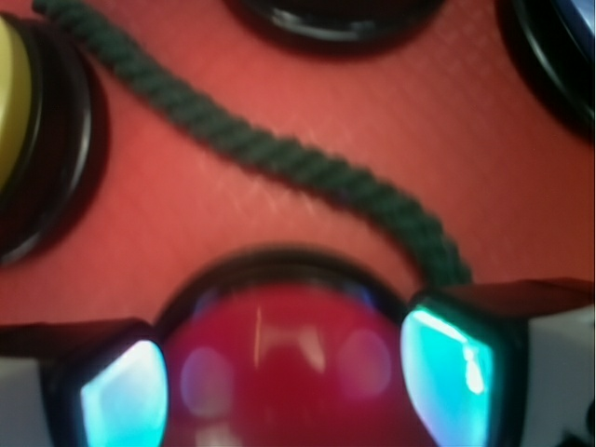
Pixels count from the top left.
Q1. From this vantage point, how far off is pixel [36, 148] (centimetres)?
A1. Approximately 7.3 centimetres

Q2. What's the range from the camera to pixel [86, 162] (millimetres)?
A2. Approximately 86 millimetres

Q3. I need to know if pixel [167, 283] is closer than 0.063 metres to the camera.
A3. No

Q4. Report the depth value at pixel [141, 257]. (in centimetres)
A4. Approximately 9.3 centimetres

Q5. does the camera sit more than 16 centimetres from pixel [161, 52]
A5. No

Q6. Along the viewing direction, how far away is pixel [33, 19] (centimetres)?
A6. Approximately 9.2 centimetres

